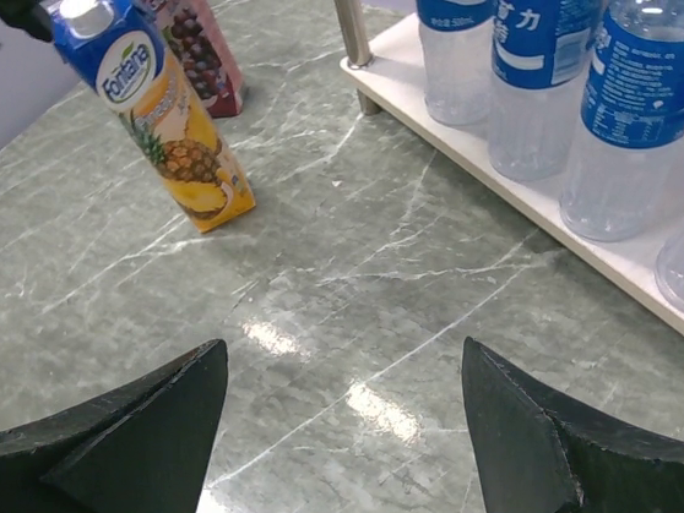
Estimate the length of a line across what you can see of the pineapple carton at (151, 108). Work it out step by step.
Physical size ≈ 6.6 cm
Edges: (126, 128), (187, 81)
Size in pixels = √((187 − 126)² + (128 − 81)²) = 77 px
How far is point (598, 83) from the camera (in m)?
0.265
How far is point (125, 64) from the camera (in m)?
0.366
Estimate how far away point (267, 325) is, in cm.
46.0
